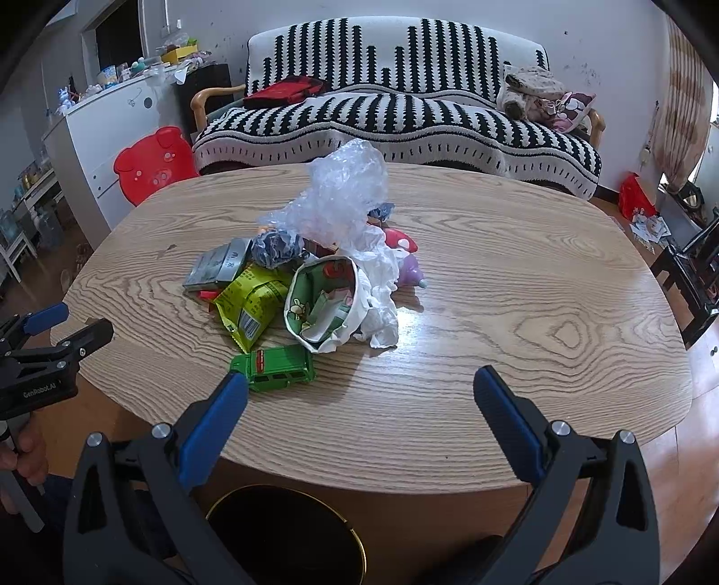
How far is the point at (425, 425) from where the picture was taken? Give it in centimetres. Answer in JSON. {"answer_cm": 20.0}
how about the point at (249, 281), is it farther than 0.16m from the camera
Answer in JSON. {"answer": true}
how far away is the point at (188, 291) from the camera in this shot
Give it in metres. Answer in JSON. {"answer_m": 0.307}
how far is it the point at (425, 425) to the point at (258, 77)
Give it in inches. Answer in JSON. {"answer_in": 64.1}
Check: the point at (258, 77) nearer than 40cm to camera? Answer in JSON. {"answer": false}
